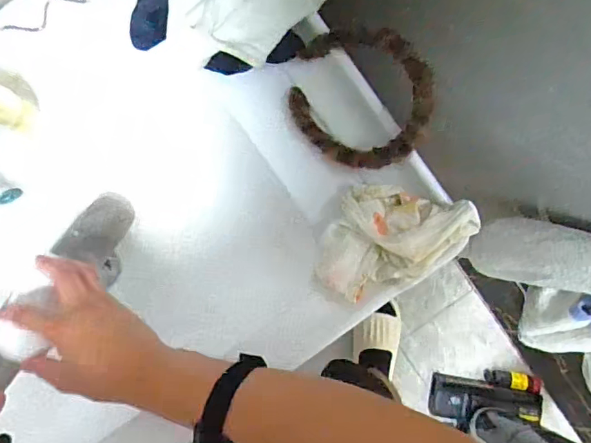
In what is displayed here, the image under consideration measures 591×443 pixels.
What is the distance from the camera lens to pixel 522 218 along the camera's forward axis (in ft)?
2.166

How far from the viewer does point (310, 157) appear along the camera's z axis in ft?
1.832

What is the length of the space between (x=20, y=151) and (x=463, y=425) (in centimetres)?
115.1

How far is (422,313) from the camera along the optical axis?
132.1cm

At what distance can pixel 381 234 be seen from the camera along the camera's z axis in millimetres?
507

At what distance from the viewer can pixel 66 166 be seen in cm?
63.3

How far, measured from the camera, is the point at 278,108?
0.562m

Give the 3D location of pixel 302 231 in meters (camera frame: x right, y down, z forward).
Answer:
(0.008, 0.011, 0.572)

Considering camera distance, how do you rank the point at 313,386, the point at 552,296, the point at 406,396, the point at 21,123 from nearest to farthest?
the point at 313,386 < the point at 21,123 < the point at 552,296 < the point at 406,396

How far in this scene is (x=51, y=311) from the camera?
45.9 centimetres

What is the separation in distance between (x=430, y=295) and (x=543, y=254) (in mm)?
701

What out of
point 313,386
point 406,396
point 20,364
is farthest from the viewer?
point 406,396

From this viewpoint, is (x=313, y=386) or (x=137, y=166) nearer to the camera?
(x=313, y=386)

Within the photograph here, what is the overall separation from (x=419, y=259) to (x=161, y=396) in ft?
0.913

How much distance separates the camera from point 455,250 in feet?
1.746

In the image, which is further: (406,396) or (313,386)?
(406,396)

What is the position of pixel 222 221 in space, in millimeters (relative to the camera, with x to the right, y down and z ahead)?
(-94, 0, 637)

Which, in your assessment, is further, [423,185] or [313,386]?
[423,185]

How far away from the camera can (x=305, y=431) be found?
15.17 inches

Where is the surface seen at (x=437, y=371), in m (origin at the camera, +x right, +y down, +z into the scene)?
(0.371, 0.392, 1.309)

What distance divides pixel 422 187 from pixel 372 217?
65 millimetres

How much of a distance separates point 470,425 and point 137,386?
3.400ft

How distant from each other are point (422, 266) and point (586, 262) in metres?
0.204
